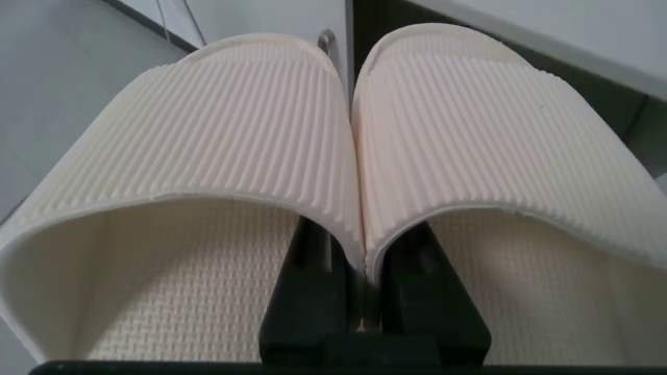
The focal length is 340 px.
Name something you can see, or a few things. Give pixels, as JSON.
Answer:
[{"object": "cream slippers", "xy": [354, 135]}]

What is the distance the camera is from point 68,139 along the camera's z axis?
1.25 metres
